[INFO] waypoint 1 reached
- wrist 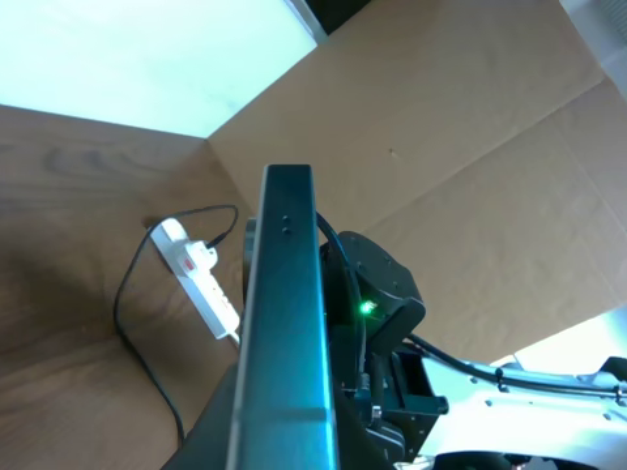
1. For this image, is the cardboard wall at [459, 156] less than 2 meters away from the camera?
Yes.
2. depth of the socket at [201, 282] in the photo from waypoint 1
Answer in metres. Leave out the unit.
0.660
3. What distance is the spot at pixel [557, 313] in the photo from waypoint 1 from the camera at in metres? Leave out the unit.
0.950
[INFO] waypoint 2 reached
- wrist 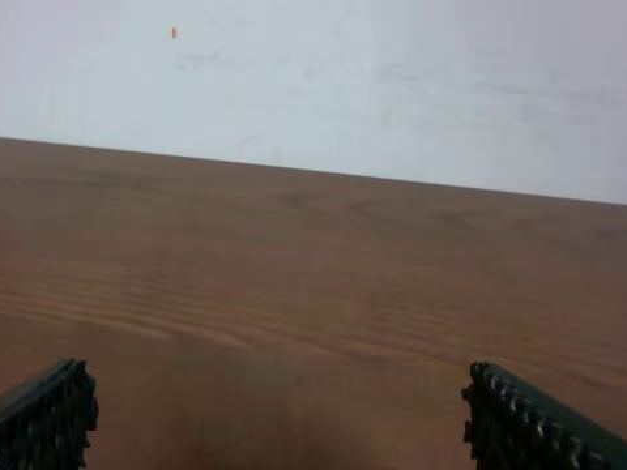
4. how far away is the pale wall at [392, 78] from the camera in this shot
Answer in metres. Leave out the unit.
0.549
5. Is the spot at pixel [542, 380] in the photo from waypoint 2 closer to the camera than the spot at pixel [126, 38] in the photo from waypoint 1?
Yes.
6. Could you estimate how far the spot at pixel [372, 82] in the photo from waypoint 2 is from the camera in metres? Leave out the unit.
0.551
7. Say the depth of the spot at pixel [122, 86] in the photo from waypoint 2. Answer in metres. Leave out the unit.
0.555
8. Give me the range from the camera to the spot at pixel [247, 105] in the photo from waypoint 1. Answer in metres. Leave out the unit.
1.062
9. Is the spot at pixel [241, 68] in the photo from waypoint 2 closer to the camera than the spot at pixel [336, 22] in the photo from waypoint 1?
Yes.
